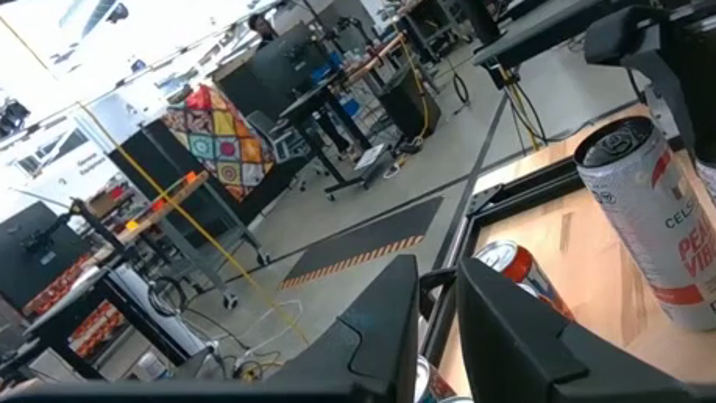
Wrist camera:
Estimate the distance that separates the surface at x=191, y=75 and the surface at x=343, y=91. I get 1.73 meters.
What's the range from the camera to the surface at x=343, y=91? It's roughly 4.70 meters from the lens.
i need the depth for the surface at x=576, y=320 It's about 0.50 meters away.
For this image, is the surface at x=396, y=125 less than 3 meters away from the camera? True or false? False
